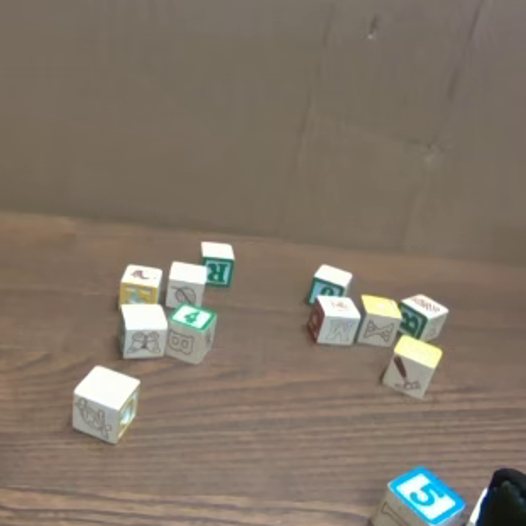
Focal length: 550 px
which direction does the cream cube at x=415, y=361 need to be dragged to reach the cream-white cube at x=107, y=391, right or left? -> Left
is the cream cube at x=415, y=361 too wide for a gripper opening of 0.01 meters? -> Yes
